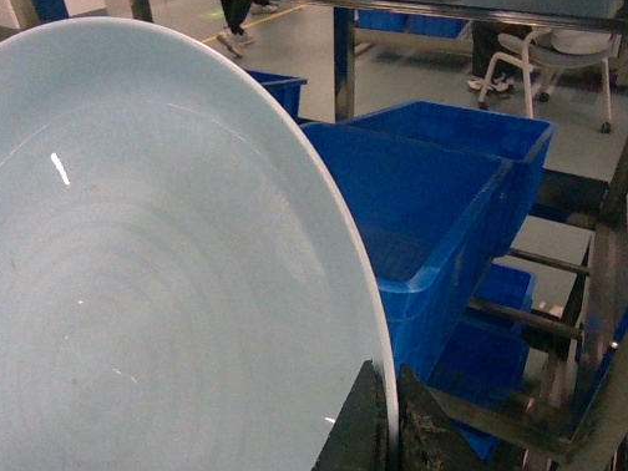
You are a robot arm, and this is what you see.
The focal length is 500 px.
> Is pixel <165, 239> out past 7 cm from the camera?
yes
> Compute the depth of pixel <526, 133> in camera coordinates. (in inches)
43.7 in
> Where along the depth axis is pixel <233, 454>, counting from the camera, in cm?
11.4 cm
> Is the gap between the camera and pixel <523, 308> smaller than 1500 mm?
yes
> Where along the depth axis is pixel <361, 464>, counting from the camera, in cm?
6.9 cm
